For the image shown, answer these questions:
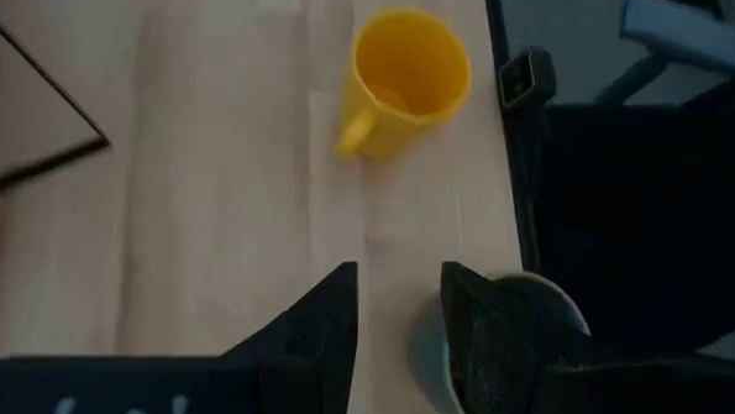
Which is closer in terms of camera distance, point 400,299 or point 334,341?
point 334,341

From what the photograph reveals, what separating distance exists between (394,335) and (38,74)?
34.0 centimetres

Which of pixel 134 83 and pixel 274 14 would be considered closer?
pixel 134 83

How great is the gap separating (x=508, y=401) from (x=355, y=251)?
10.49 inches

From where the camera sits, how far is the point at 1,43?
0.300 m

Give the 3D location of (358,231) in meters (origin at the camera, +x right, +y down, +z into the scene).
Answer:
(-0.007, 0.021, 0.337)

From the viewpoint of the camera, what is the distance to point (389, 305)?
12.93 inches

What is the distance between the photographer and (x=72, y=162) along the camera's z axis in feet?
0.960

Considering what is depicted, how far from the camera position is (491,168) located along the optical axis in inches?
15.29

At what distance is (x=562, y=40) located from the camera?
1.622 meters

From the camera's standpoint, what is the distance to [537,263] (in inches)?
14.68

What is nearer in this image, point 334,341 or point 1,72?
point 334,341

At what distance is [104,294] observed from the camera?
276 mm

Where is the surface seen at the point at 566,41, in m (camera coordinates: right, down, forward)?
(0.812, -0.675, 1.626)

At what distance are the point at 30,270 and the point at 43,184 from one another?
0.199ft

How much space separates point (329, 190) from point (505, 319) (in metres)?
0.276

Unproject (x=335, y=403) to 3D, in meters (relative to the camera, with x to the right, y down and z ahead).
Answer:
(-0.006, 0.036, 0.073)

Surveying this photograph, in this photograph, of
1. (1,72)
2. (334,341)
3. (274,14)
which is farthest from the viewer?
(274,14)

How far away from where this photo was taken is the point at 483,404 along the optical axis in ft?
0.258

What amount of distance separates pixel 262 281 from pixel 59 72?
0.733 ft

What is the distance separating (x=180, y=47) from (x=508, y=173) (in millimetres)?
317

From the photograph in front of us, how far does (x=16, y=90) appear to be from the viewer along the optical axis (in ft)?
0.966

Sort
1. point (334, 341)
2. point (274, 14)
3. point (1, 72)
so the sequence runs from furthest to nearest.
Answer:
point (274, 14), point (1, 72), point (334, 341)
